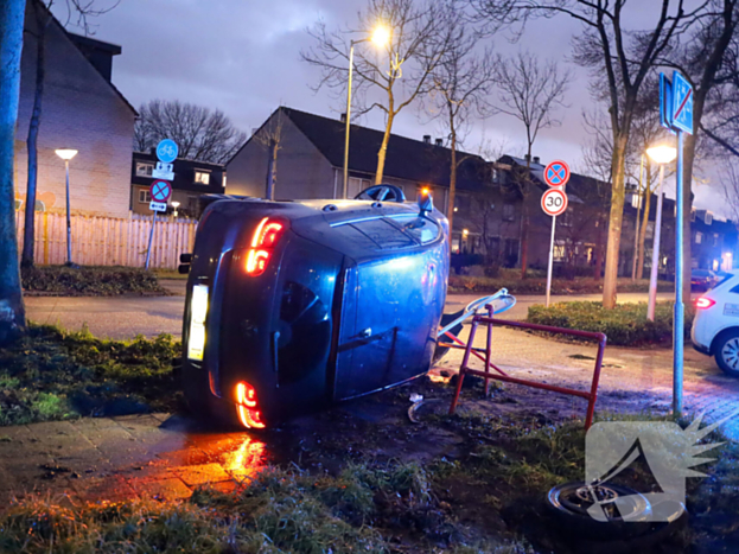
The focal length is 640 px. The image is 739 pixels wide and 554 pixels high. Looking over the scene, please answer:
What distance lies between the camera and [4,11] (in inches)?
279

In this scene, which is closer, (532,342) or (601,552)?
(601,552)

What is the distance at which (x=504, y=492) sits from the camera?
4101 mm

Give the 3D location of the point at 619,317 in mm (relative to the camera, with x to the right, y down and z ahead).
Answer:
(5328, 859, 13812)

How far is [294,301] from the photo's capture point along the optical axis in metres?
4.55

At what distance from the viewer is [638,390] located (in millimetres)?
8062

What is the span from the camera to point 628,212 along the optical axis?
2646 inches

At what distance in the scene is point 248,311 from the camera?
14.9 feet

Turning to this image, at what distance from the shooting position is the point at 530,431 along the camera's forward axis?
17.6 feet

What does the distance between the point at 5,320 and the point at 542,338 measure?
969 centimetres

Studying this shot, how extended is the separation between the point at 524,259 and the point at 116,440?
34506 mm

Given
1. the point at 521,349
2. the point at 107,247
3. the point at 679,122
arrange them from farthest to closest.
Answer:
the point at 107,247 → the point at 521,349 → the point at 679,122

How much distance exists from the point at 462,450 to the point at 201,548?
2642 millimetres

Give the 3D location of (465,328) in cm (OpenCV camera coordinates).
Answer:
(201, 107, 1351)

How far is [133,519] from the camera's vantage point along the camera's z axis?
2.91m

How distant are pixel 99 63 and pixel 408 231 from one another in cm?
3190

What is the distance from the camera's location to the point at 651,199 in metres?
68.0

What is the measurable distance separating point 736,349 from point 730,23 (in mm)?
10057

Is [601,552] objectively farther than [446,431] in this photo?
No

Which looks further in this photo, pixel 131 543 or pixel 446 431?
pixel 446 431

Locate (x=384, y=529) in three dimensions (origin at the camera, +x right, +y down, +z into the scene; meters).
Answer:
(0.08, 1.33, 3.39)

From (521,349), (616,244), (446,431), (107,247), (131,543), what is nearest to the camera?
(131,543)

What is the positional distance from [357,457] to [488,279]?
26.0 meters
